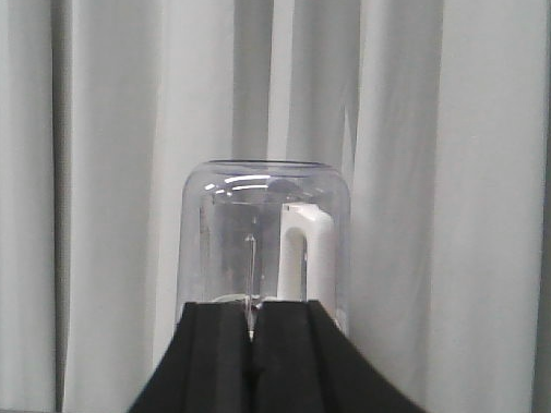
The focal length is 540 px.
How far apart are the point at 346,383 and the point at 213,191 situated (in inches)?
20.82

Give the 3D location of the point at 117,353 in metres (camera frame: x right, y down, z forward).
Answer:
(-0.219, 0.204, 0.742)

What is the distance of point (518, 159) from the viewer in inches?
27.53

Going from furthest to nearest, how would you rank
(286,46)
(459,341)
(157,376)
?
(459,341) > (286,46) > (157,376)

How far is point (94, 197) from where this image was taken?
0.71 metres

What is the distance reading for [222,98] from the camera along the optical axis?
2.266 feet

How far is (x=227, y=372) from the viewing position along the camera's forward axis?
8.6 centimetres

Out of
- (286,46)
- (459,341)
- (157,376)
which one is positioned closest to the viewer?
(157,376)

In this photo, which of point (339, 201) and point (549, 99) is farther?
point (549, 99)

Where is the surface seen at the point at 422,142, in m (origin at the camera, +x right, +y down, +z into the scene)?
(0.194, -0.086, 0.723)

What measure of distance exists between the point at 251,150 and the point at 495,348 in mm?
412

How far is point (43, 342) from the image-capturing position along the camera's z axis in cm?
74.2

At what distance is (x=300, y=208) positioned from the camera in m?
0.57

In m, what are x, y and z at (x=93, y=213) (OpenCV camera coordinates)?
(-0.244, 0.009, 0.713)

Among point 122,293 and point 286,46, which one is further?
point 122,293

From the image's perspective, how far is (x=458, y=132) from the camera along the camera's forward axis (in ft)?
2.35

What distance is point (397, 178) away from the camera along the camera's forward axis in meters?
0.72

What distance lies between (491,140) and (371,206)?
0.17 meters

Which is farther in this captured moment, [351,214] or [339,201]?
[351,214]

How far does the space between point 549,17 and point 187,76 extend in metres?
0.46

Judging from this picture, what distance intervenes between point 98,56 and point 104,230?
0.759 feet

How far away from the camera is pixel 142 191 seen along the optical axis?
74.1 centimetres

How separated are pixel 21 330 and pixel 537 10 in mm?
795
